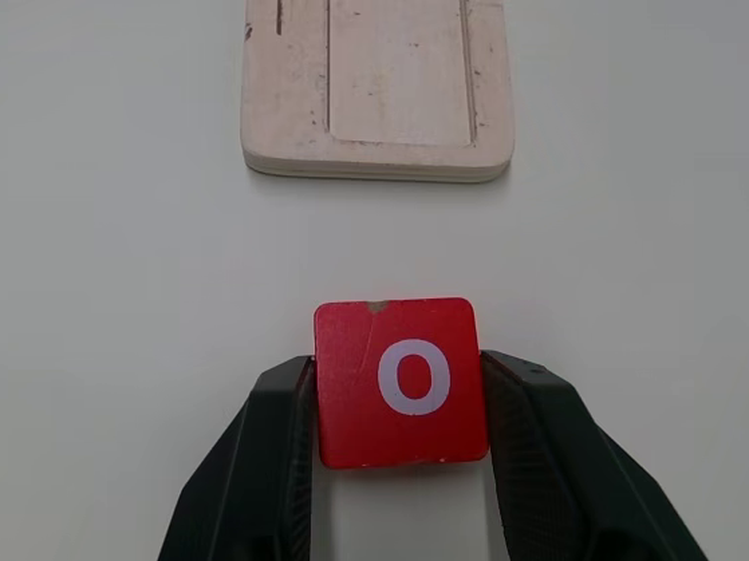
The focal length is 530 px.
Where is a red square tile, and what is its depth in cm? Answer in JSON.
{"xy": [397, 362], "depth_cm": 9.2}
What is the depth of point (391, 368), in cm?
9.2
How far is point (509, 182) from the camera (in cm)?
12.1
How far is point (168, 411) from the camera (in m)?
0.104
